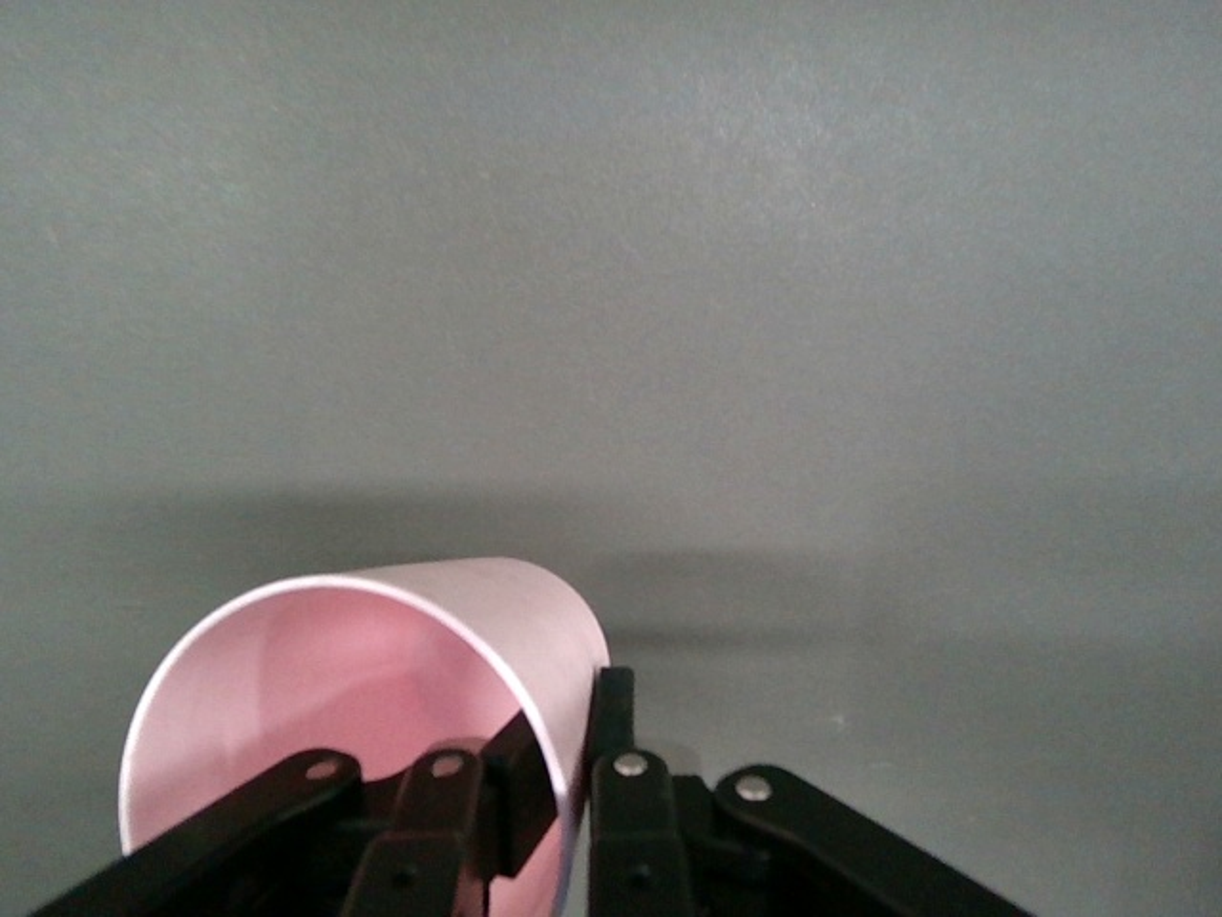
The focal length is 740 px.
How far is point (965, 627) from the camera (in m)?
0.26
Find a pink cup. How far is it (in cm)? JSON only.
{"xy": [384, 663], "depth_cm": 21.4}
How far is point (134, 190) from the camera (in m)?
0.23
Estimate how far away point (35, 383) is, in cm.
23.7
